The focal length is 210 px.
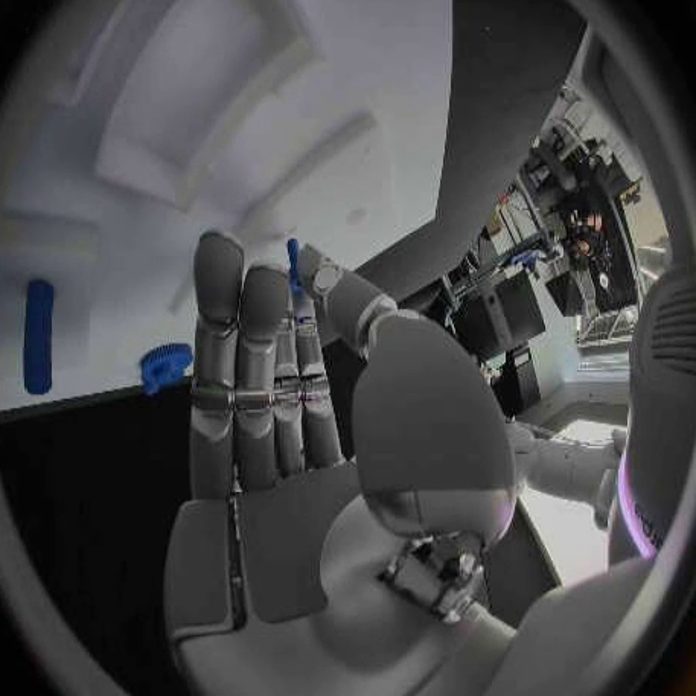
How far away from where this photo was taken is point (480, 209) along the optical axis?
24.6 centimetres

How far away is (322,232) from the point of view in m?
0.146

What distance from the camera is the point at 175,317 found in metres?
0.134

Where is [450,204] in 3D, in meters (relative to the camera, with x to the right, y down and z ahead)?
(0.123, -0.136, 0.205)

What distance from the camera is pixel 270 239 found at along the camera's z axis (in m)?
0.124

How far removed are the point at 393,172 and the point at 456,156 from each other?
68mm

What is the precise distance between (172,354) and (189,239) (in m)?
0.128

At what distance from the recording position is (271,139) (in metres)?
0.068

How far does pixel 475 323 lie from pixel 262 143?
4.140 ft

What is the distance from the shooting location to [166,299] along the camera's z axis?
0.365 ft

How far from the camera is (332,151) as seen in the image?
0.088 meters

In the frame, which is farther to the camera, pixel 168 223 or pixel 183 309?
pixel 183 309

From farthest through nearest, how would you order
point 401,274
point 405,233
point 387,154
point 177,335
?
point 401,274
point 405,233
point 177,335
point 387,154

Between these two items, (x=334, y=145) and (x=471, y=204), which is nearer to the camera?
(x=334, y=145)

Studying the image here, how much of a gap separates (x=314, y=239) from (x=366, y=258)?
0.097m

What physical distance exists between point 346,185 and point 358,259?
0.113 meters

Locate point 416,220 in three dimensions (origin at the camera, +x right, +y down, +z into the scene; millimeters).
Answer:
(76, -111, 201)

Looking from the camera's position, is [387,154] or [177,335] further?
[177,335]

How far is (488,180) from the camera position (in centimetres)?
17.9

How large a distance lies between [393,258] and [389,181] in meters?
0.162

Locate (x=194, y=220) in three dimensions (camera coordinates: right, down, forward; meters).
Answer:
(-0.078, -0.053, 0.079)

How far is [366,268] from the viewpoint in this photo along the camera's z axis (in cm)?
27.4

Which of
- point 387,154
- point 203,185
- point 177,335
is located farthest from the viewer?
point 177,335
